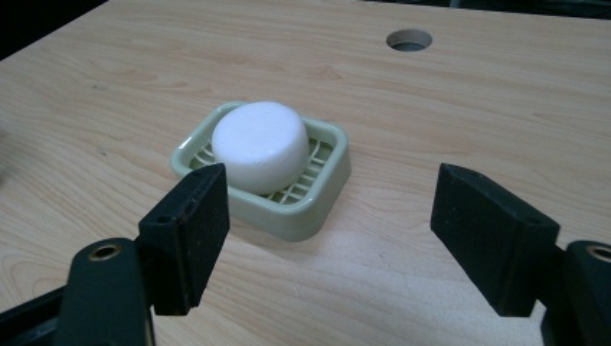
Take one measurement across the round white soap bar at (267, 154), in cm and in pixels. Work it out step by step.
True span ≈ 6.6 cm
Opposite edges: (239, 107), (286, 185)
Span in the image = sqrt((286 - 239)^2 + (185 - 107)^2) = 91 px
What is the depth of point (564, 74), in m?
0.28
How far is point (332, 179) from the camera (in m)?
0.21
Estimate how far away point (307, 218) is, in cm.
19.8
